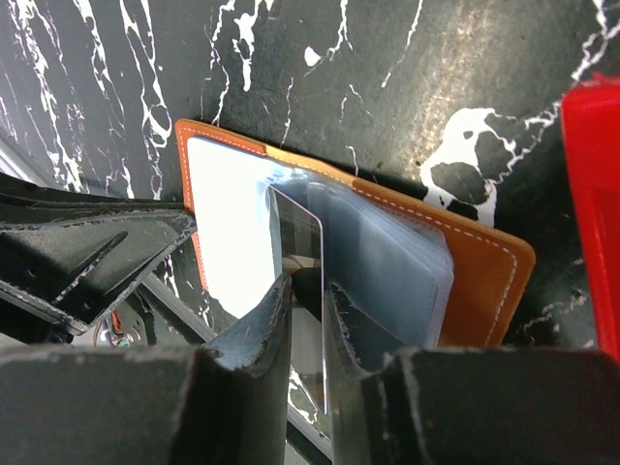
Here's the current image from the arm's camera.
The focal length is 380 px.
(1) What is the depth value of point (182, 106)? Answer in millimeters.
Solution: 179 mm
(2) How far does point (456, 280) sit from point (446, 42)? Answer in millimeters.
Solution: 67 mm
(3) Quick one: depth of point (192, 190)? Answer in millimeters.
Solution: 191 mm
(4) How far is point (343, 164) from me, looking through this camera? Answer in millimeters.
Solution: 133 mm
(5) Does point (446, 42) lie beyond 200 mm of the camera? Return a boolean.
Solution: false
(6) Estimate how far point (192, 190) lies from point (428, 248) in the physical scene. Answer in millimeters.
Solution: 129 mm
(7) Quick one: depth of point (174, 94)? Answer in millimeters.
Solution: 179 mm
